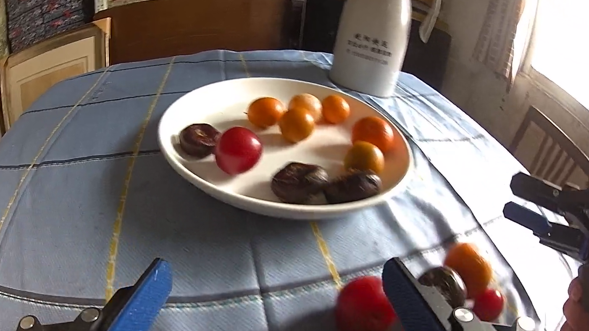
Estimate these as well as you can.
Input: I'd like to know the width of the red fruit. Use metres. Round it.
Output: That'd be about 0.04 m.
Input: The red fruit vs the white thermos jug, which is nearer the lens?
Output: The red fruit is closer.
